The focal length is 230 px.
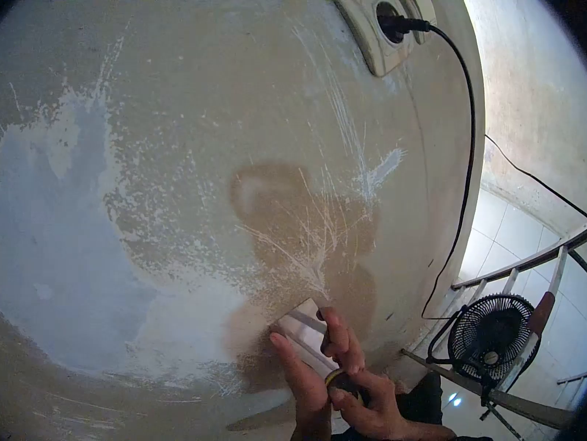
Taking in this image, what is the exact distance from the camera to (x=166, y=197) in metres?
0.100

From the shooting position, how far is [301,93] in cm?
11.9

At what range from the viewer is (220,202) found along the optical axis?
0.121 metres

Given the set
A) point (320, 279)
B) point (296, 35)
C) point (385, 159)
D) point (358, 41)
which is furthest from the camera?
point (320, 279)

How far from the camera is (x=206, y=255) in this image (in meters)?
0.129

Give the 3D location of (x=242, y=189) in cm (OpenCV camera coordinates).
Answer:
(-2.9, -1.8, 12.6)

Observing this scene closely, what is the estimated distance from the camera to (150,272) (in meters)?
0.110

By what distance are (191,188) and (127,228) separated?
0.041m

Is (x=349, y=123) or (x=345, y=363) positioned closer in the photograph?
(x=349, y=123)

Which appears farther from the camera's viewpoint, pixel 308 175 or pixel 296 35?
pixel 308 175

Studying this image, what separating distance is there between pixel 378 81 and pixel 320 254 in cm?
15.5

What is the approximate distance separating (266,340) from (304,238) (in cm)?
12.0

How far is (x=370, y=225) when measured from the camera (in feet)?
0.725

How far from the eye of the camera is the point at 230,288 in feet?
0.498

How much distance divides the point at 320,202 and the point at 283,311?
107 millimetres

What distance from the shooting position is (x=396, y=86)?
0.522 ft

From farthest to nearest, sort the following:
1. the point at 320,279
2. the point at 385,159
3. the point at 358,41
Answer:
the point at 320,279
the point at 385,159
the point at 358,41

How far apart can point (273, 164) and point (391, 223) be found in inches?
7.12

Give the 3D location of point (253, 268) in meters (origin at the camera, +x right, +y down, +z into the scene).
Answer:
(-0.028, 0.034, 0.156)

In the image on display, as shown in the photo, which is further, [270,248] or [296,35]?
[270,248]

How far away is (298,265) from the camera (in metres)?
0.182

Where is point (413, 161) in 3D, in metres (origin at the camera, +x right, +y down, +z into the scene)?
(0.138, -0.068, 0.226)

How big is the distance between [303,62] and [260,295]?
0.552 ft
